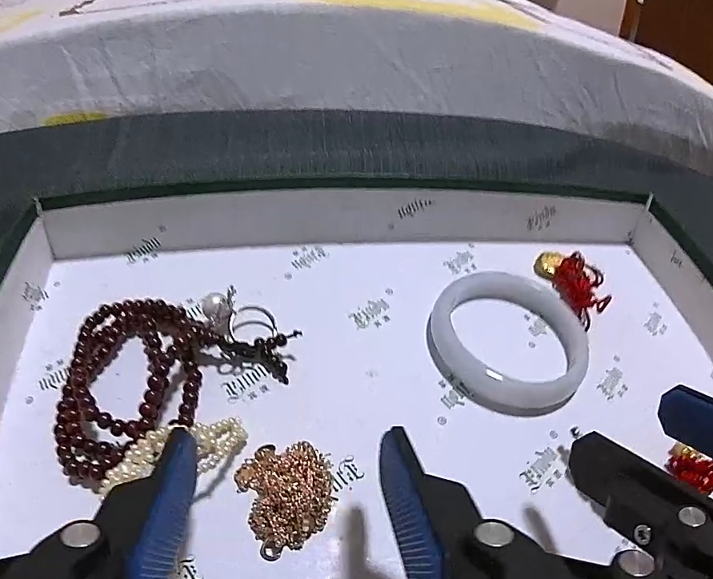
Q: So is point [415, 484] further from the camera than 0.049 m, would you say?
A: yes
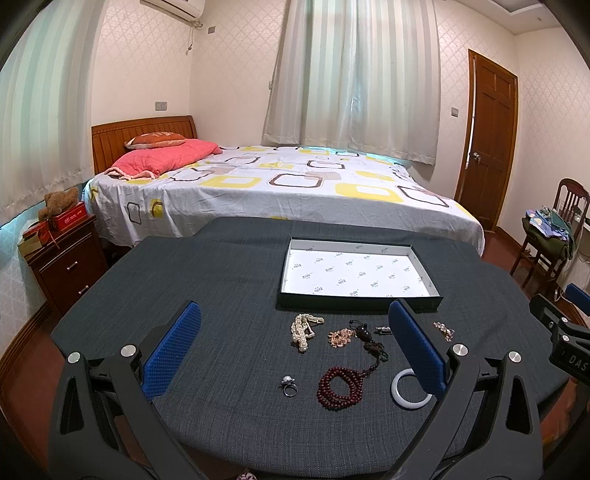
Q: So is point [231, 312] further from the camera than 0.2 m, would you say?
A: yes
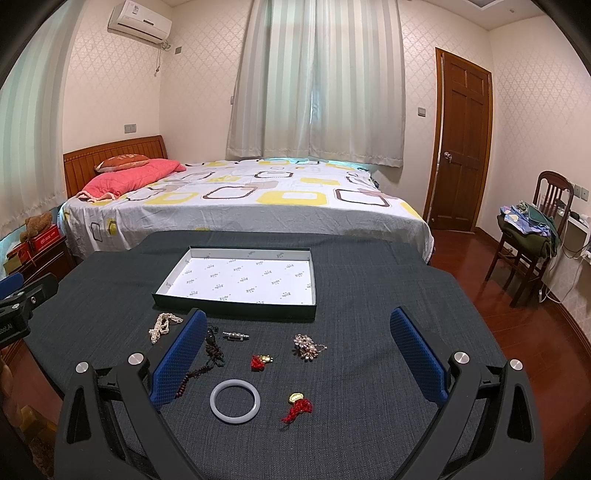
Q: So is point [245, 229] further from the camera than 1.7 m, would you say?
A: no
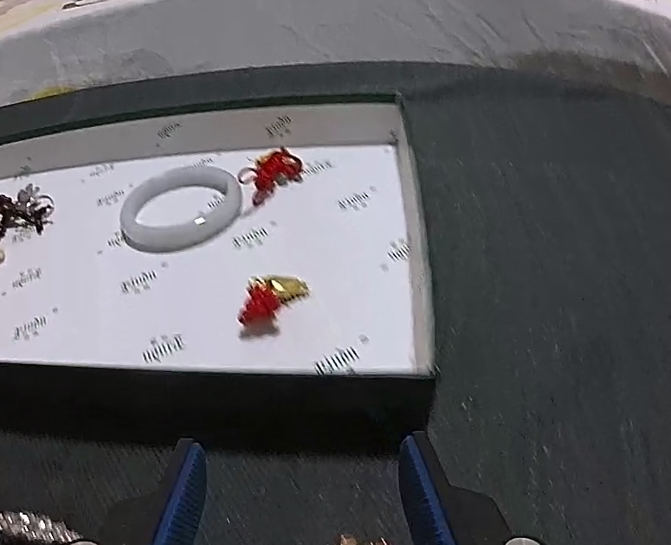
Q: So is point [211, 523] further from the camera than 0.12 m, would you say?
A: yes
